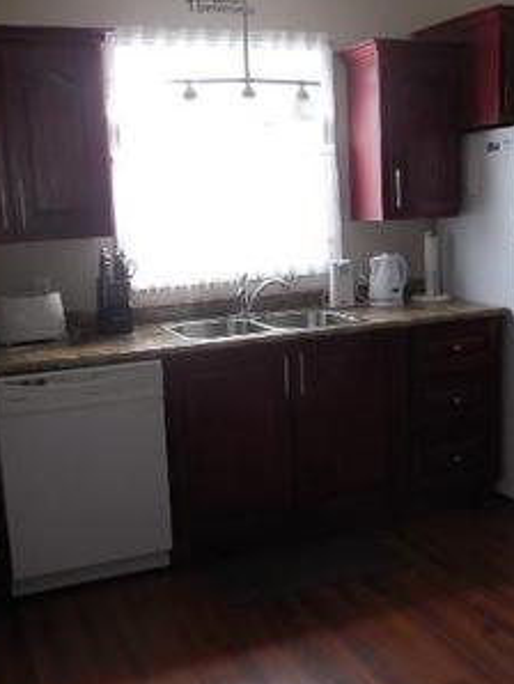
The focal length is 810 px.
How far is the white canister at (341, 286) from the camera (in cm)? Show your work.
Endpoints: (340, 258), (342, 308)
Real span ≈ 22.9 cm
Span in pixels = √((342 − 340)² + (308 − 258)²) = 50 px
Depth = focal length × real span ÷ span in pixels = 810 × 22.9 ÷ 50 = 371.0 cm
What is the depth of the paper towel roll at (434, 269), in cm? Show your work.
Endpoints: (431, 230), (433, 299)
Real span ≈ 32.7 cm
Span in pixels = √((433 − 431)² + (299 − 230)²) = 69 px
Depth = focal length × real span ÷ span in pixels = 810 × 32.7 ÷ 69 = 383.9 cm
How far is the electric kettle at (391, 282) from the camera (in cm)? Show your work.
Endpoints: (387, 252), (387, 305)
Real span ≈ 24.7 cm
Span in pixels = 305 − 252 = 53 px
Depth = focal length × real span ÷ span in pixels = 810 × 24.7 ÷ 53 = 377.5 cm
